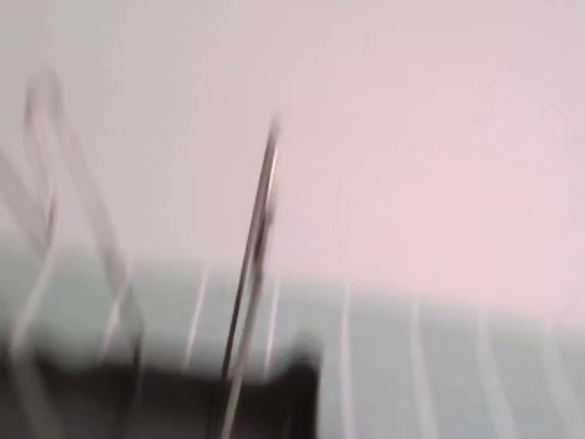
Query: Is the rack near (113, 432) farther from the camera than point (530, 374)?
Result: no
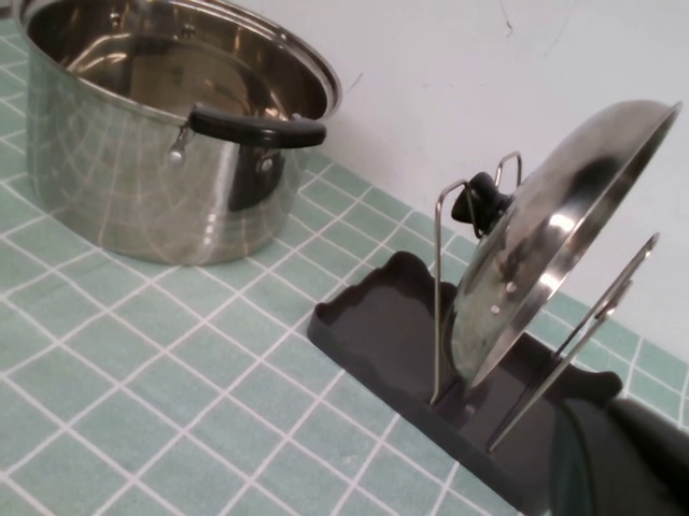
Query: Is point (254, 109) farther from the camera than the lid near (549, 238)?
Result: yes
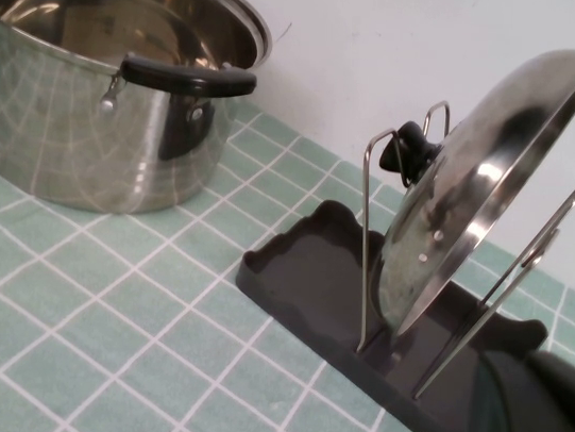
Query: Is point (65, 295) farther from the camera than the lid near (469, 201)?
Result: yes
